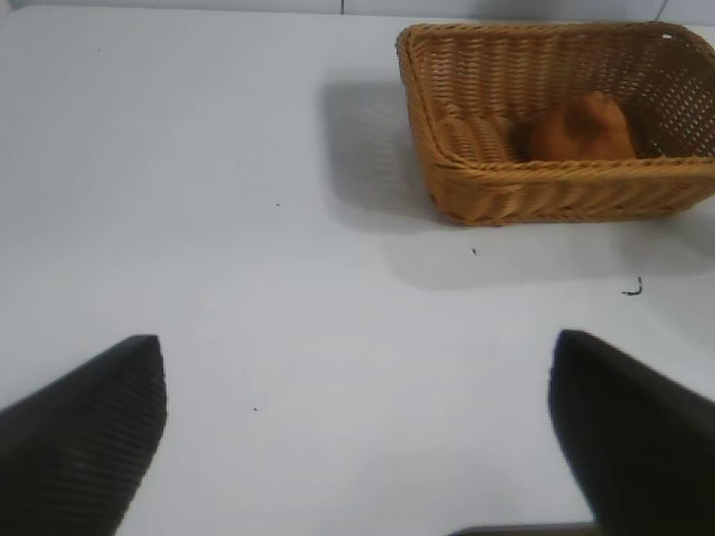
- Does the point at (580, 131) lie beyond 18 cm of the camera? Write 1 for yes and 0 for no.
- 1
- Checking: how far is the basket at (536, 184) from the point at (580, 131), in cm?
- 9.3 cm
- Checking: how far is pixel (156, 481) from my camera right now, in cm?
- 31.4 cm
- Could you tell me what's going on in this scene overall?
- A brown woven basket sits on a mostly bare white surface, with a lumpy orange-brown item inside it. A few small dark marks dot the surface, and blurry dark gripper fingers show at the lower corners.
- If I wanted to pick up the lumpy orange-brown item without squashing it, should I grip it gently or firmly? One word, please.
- Gently
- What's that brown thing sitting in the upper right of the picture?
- A wicker basket
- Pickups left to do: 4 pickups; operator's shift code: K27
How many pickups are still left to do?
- 4 pickups
- How far is pixel (103, 154) from pixel (60, 89), in cm?
- 9.3 cm
